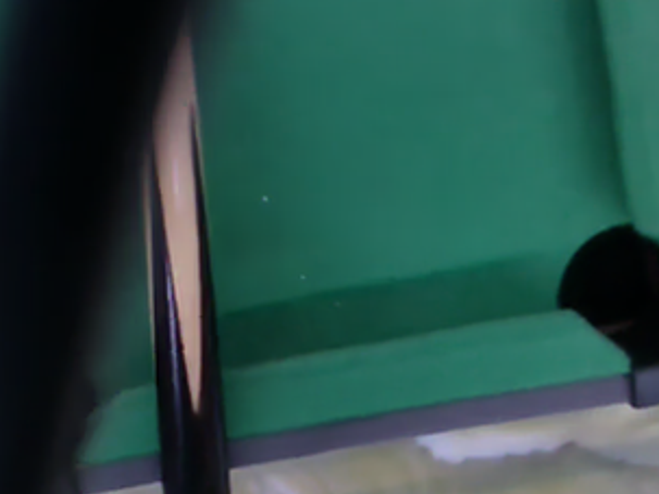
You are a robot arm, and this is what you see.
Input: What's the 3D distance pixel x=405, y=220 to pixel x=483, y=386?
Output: 5.1 cm
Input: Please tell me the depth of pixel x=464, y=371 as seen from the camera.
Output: 27.4 cm
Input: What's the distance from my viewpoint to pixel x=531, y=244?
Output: 28.9 cm
